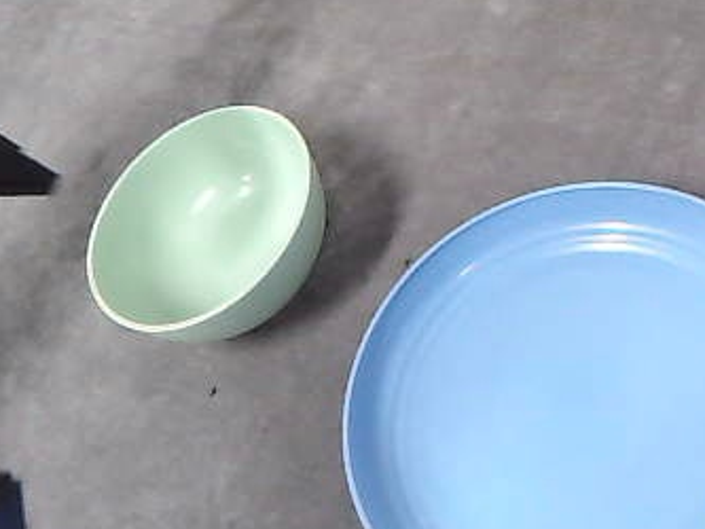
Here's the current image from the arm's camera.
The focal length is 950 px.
What's the depth to the blue plate at <593, 409> (mm)? Number only.
397
depth of the point at <568, 34>
In mm, please. Number only.
506
From where this photo was taken, how far away is the green bowl at <204, 225> (mm)? Number only.
561
